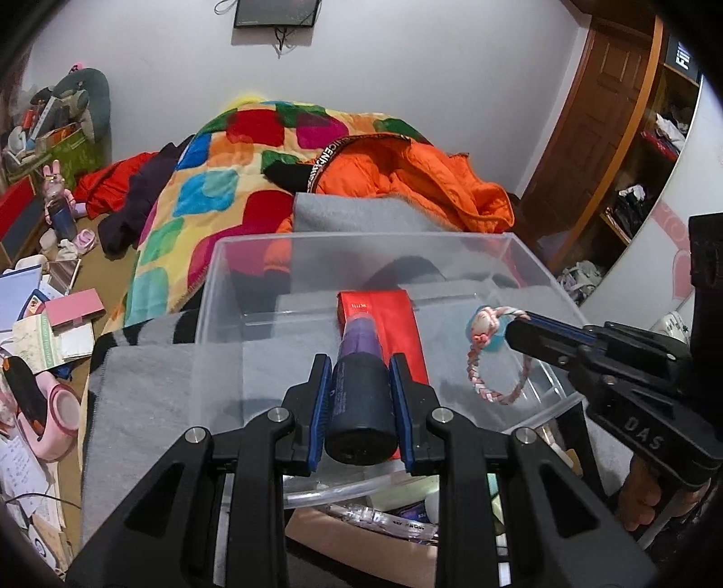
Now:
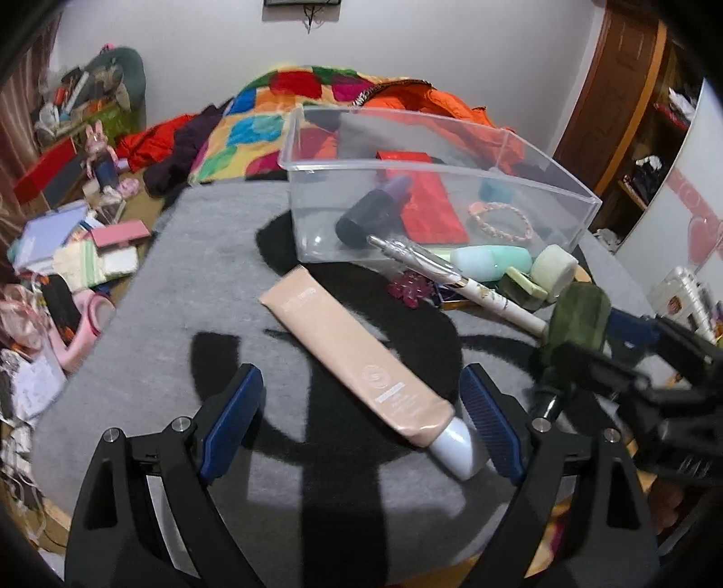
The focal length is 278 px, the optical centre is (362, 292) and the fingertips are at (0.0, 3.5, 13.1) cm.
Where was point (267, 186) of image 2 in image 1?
[199, 355]
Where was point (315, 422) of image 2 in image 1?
out of view
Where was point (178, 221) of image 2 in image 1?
[107, 404]
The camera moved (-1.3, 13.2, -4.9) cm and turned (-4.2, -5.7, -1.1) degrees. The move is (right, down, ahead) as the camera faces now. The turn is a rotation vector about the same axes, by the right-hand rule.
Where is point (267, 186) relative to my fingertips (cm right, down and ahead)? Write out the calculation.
Match in image 1: (199, 355)
Lens distortion: too large to triangulate
Depth ≈ 24.4 cm
Right of the camera ≈ -9.1 cm
Down from the camera ≈ -10.3 cm
Offset = (right, down, depth) - fingertips = (-9.1, -10.3, 24.4) - (0.0, 3.5, 13.1) = (-9.1, -13.8, 11.3) cm
Between the fingers? no
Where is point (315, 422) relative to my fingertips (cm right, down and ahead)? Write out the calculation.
Match in image 1: out of view, so can't triangulate
Depth ≈ 11.2 cm
Right of the camera ≈ -2.1 cm
Down from the camera ≈ 5.7 cm
Offset = (right, down, depth) - fingertips = (-2.1, 5.7, 11.2) - (0.0, 3.5, 13.1) = (-2.1, 2.2, -1.9) cm
Between the fingers? maybe
